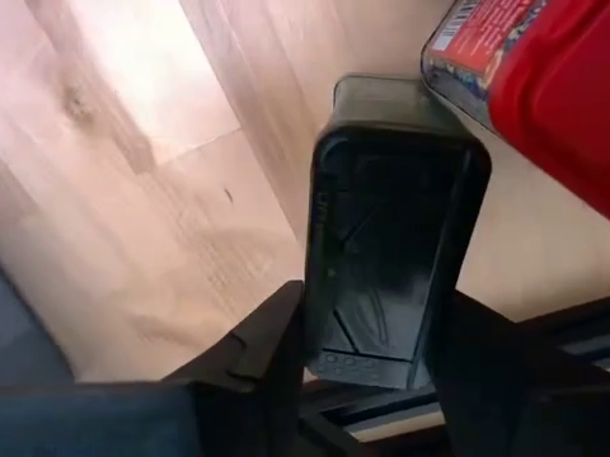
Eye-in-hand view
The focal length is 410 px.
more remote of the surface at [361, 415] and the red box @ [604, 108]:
The surface at [361, 415]
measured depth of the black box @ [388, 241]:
76 mm
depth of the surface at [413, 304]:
81 mm
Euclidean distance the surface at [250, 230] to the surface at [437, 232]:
107 mm
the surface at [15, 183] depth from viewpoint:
167 mm
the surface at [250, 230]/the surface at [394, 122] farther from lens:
The surface at [250, 230]
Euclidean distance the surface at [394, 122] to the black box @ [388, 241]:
22 mm
